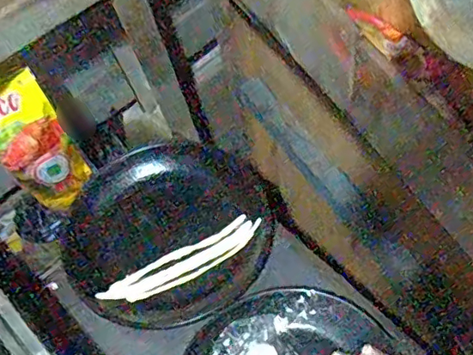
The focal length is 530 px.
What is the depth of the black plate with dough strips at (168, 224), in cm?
66.0
